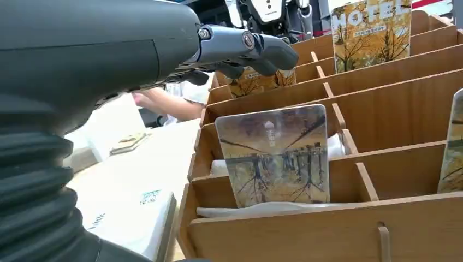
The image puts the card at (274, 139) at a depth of 11.0 centimeters.
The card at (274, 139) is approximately 4.9 centimeters in width.
